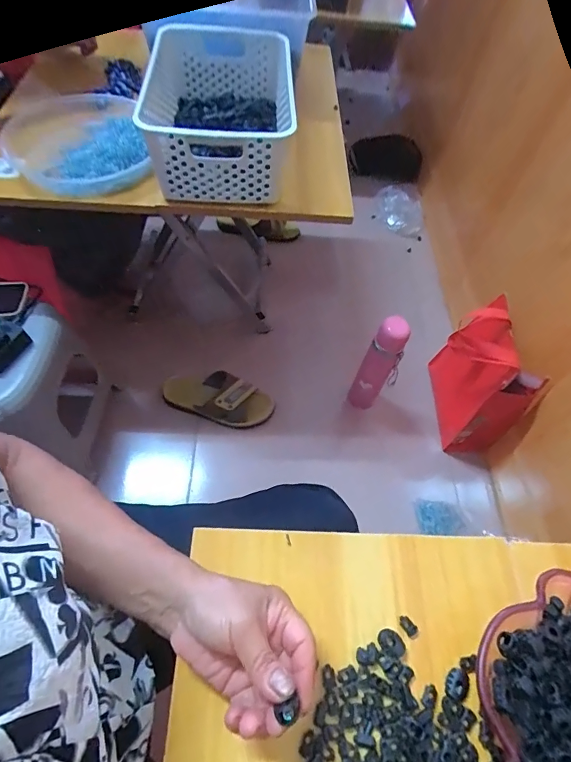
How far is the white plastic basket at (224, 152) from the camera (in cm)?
60.7
